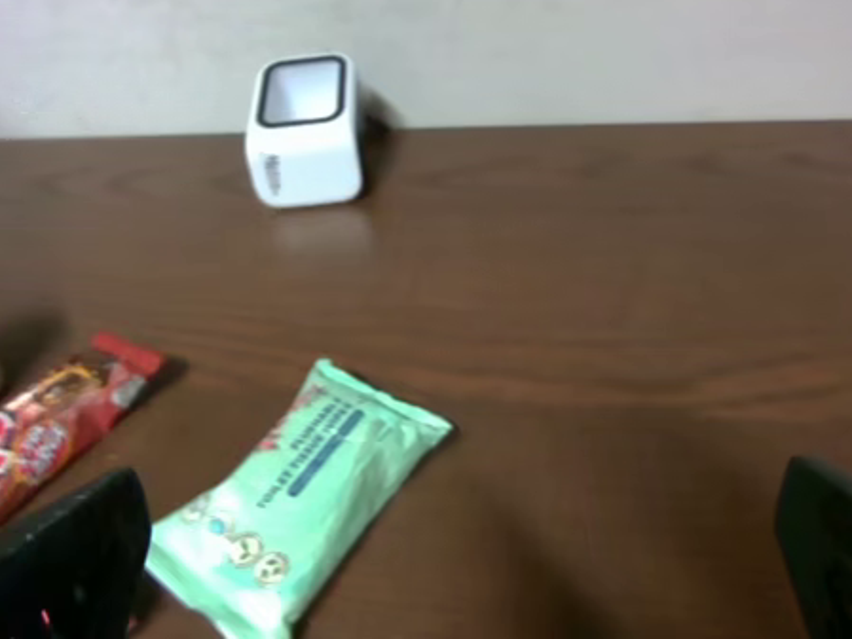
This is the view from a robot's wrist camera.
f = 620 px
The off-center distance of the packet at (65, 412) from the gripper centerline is 20.5 centimeters to the left.
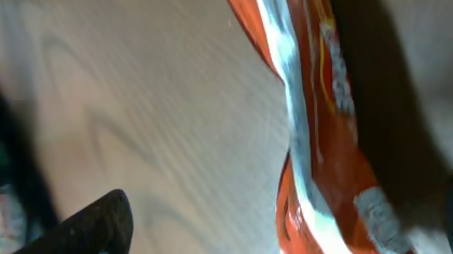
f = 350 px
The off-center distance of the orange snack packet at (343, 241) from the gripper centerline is 1.8 centimeters to the right.
